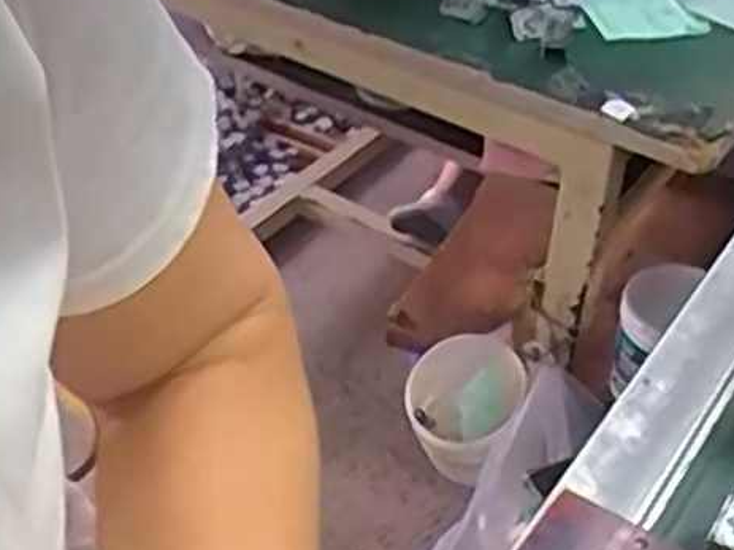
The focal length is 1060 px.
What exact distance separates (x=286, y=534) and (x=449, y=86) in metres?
0.57

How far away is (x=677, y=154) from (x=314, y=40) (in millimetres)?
322

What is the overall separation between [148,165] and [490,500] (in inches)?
29.78

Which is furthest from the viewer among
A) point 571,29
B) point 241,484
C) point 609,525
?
point 571,29

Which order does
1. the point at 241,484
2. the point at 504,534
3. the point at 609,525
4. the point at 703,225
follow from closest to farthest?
the point at 241,484 < the point at 609,525 < the point at 504,534 < the point at 703,225

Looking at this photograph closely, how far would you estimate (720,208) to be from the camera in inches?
50.92

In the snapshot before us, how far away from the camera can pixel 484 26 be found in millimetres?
884

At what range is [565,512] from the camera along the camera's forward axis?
553 millimetres

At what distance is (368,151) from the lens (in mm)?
1848

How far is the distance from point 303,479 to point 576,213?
0.54 metres

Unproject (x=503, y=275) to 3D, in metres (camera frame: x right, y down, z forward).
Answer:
(0.168, 0.000, 1.293)

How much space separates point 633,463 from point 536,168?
44.7cm

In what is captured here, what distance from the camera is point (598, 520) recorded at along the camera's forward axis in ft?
1.77

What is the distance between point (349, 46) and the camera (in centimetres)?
88.0

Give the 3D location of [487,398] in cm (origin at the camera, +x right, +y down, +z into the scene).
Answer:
(12.0, 12.3, 104.1)

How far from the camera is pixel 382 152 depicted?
6.011ft

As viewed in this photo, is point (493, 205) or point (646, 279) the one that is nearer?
point (646, 279)

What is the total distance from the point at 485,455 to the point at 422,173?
3.440ft

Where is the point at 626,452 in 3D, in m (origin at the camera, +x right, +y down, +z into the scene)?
(0.147, 0.101, 0.588)

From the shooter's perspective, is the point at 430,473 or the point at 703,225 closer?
the point at 703,225

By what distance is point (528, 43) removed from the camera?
2.801 ft

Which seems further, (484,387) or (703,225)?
(703,225)

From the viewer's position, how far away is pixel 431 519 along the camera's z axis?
1449mm
